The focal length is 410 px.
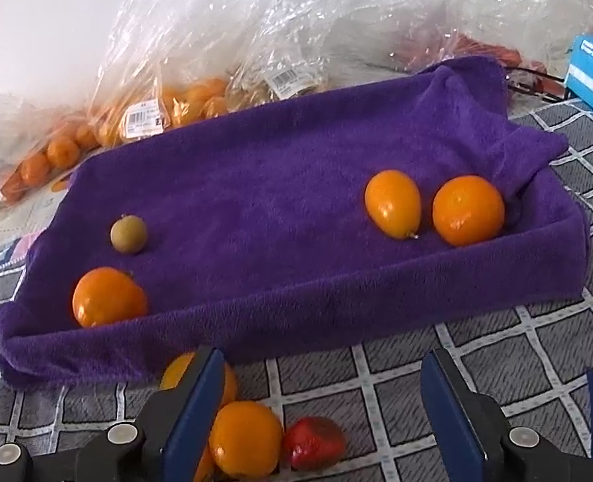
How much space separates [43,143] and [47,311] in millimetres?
283

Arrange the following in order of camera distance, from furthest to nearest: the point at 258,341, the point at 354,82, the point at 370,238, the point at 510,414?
the point at 354,82 → the point at 370,238 → the point at 258,341 → the point at 510,414

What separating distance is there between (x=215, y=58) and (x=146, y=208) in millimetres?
192

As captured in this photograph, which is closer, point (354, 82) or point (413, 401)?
point (413, 401)

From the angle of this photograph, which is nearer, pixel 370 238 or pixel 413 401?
pixel 413 401

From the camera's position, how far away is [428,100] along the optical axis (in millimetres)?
309

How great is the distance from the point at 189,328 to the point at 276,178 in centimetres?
15.2

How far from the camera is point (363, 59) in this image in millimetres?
349

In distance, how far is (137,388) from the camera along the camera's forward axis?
195 mm

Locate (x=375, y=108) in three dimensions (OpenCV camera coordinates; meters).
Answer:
(0.065, -0.111, 0.326)

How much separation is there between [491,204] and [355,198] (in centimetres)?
9.2

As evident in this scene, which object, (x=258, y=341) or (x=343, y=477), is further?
(x=258, y=341)

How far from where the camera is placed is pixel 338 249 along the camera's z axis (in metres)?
0.23

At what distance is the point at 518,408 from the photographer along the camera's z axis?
0.15m

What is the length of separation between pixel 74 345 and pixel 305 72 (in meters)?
0.29

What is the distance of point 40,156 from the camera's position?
0.41 meters

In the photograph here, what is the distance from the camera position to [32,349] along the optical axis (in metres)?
0.18

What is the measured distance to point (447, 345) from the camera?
182mm

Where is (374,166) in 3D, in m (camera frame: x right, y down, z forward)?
(0.056, -0.053, 0.288)

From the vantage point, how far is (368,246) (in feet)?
0.76

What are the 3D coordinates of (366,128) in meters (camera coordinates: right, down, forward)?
(0.057, -0.093, 0.326)

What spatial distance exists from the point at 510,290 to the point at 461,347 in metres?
0.04

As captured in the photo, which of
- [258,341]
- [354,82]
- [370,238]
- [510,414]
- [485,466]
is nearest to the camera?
[485,466]
